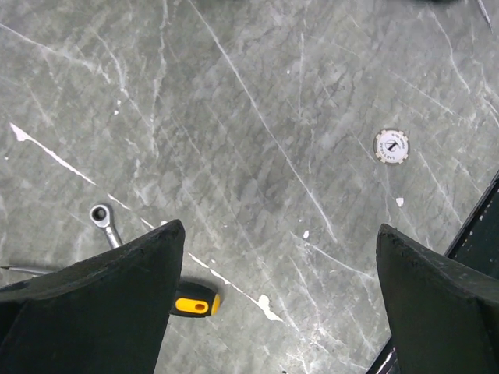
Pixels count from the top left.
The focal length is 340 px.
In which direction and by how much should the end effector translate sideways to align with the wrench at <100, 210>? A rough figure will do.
0.18 metres to the left
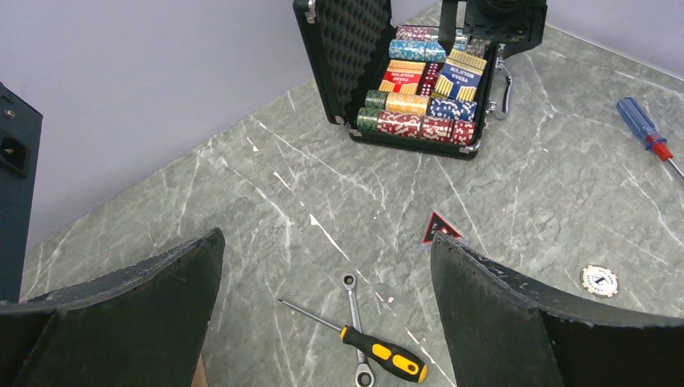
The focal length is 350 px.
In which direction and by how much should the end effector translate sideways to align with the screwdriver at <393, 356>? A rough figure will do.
0.06 metres to the right
